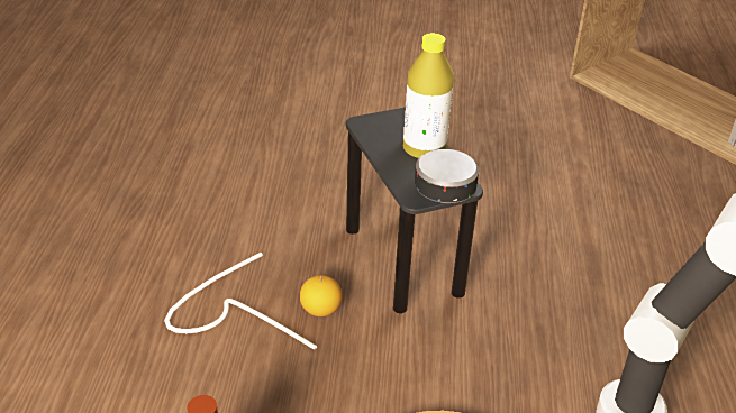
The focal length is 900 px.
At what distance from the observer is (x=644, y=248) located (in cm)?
145.0

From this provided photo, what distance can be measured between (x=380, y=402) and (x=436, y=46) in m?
0.474

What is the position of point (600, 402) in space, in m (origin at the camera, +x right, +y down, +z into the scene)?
(0.301, 0.253, 1.153)

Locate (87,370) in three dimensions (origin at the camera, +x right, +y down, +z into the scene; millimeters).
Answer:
(-374, 219, 1212)

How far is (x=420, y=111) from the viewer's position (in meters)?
1.233

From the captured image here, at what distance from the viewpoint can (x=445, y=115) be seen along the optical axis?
124.5cm

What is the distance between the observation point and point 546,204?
5.035ft

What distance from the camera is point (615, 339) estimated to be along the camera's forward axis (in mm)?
1286

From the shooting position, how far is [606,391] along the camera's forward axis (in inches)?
45.78

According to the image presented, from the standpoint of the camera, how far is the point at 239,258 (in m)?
1.400

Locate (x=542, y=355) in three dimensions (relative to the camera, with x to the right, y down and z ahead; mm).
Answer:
(245, 209, 1258)

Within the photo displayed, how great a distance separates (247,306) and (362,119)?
0.324 metres

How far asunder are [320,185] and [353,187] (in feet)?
0.552

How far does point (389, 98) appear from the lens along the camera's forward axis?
179.4cm

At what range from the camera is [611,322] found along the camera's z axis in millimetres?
1313
